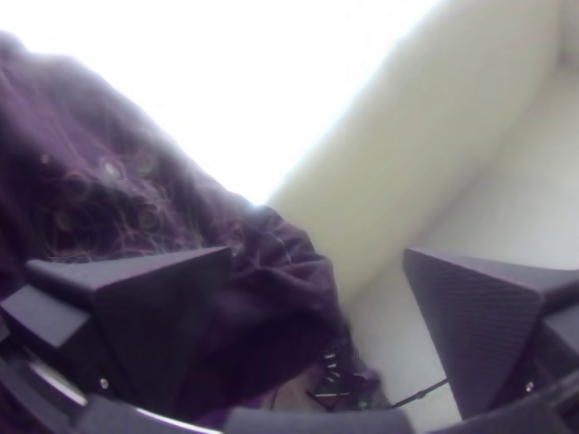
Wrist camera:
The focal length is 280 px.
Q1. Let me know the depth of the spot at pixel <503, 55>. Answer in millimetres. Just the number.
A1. 568

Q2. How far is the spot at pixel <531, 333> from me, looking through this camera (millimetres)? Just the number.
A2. 36

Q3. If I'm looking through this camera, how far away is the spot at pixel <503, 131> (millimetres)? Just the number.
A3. 882

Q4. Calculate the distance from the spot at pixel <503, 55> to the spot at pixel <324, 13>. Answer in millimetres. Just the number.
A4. 684

